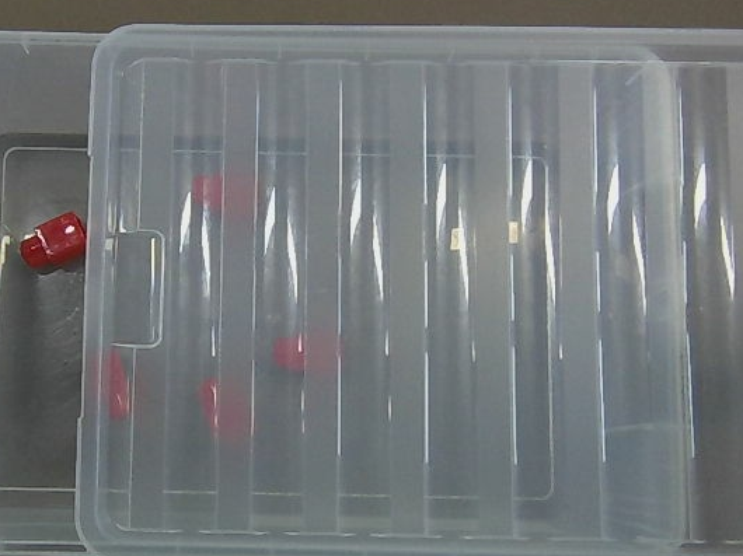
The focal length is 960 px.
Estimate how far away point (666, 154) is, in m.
0.697
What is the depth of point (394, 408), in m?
0.670
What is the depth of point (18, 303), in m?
0.856
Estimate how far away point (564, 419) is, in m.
0.676
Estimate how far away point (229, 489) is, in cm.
67.1
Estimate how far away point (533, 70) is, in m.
0.698
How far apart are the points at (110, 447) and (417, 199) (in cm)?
28.1
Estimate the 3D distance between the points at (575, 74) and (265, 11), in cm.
31.5
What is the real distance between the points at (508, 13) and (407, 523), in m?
0.499
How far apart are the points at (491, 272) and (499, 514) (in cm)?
17.0
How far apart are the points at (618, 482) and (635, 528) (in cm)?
3.4
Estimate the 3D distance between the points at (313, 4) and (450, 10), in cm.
12.7
